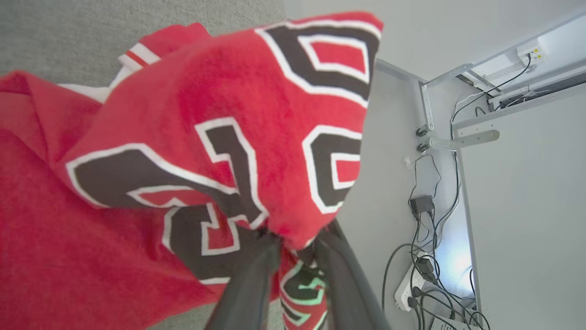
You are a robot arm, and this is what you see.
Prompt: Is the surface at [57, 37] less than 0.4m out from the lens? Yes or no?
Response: Yes.

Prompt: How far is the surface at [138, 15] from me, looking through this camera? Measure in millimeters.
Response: 190mm.

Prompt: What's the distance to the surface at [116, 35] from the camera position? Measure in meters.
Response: 0.174m.

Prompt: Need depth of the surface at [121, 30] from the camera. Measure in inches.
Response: 7.0in.

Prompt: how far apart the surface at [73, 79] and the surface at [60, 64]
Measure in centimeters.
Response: 1.3cm.

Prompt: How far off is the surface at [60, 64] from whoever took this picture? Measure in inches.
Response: 5.8in.

